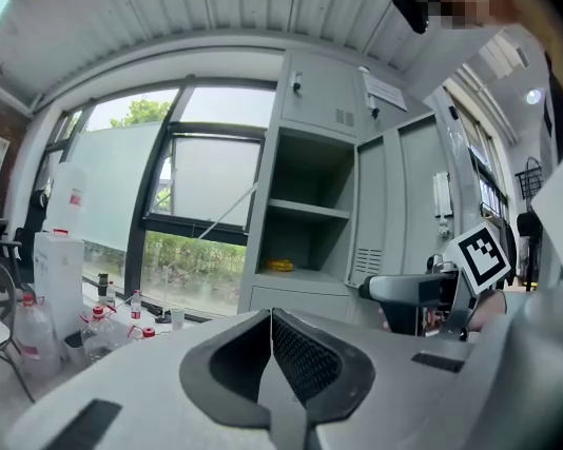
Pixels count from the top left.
Query: Tell me the distance between the camera and the spot at pixel (258,296).
Result: 363 millimetres
Query: Tell me the distance between the camera and the spot at pixel (247,288).
Result: 361 millimetres
Query: Tell me the distance between the camera and the spot at pixel (164,213).
Result: 1051 millimetres
Query: Tell me the distance between the camera and the spot at pixel (125,260).
Result: 854 millimetres
Query: Tell me the distance between the camera and the spot at pixel (351,293).
Result: 396 millimetres
Query: Tell me the distance between the camera and the spot at pixel (355,275).
Result: 393 millimetres
